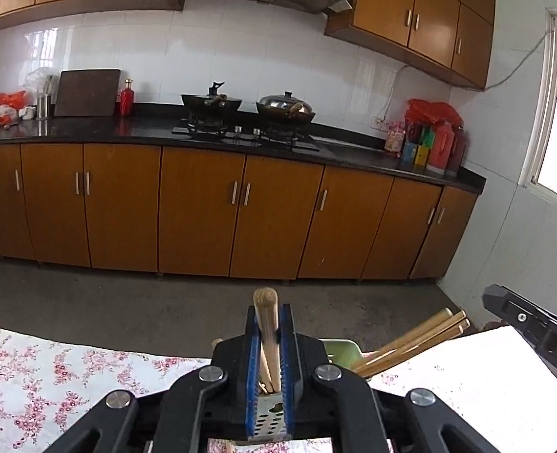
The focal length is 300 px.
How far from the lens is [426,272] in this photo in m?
1.915

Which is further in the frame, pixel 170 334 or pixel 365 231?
pixel 365 231

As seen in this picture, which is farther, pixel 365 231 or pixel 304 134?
pixel 304 134

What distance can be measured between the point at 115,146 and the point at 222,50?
0.889m

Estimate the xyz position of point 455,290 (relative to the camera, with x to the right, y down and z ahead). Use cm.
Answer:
(127.9, 44.9, 186.9)

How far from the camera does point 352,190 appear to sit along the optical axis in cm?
150.6

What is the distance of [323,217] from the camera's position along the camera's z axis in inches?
60.66

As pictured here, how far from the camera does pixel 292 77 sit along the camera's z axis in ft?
5.642

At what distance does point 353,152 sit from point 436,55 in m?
0.862

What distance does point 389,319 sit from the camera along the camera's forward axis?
5.190 ft

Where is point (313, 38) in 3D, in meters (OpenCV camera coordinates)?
(0.225, -1.183, 1.632)

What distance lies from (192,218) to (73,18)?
1557 millimetres

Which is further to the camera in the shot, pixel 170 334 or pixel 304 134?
pixel 304 134

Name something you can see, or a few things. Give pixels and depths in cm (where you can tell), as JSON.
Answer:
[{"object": "perforated metal utensil holder", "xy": [269, 415], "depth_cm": 27.0}, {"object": "floral tablecloth", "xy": [28, 400]}, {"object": "wooden chopstick", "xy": [266, 312], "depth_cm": 11.5}]

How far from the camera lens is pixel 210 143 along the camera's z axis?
125.2 cm

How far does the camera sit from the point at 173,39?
57.41 inches

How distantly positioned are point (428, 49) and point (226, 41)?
120.7cm

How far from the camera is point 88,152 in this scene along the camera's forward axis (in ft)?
3.694
